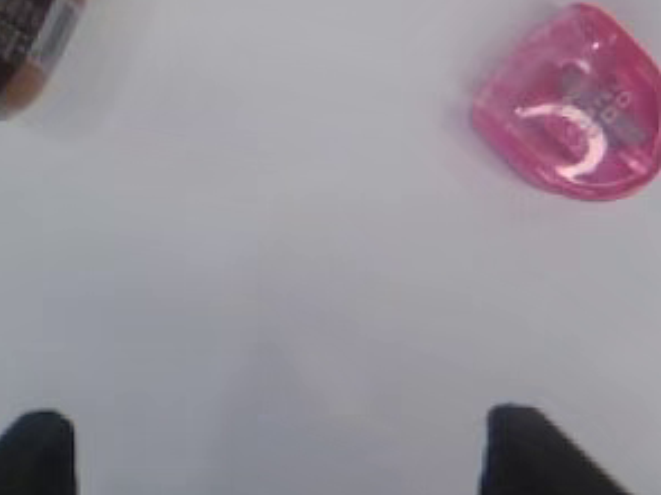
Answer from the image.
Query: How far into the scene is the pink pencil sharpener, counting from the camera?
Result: 24.1 centimeters.
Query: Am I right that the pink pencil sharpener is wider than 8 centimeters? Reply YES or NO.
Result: NO.
